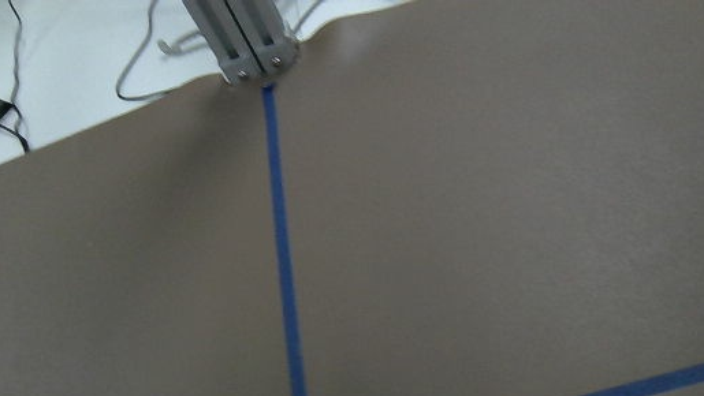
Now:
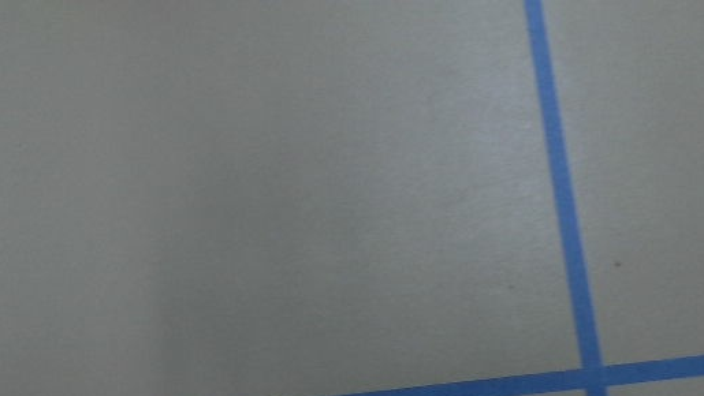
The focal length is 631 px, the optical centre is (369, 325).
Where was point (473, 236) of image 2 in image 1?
out of view
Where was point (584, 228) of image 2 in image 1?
out of view
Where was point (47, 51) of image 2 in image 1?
[445, 143]
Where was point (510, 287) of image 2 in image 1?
out of view
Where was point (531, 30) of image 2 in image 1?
out of view
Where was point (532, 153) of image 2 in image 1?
out of view
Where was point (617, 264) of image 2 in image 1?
out of view
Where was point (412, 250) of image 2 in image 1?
out of view
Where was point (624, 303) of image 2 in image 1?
out of view
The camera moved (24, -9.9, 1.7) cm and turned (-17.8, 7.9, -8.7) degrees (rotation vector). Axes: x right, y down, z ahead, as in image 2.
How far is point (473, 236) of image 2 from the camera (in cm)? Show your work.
In image 1: out of view, so can't triangulate
Depth ≈ 34.2 cm
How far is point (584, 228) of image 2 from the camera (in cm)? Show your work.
In image 1: out of view, so can't triangulate
Depth ≈ 33.5 cm
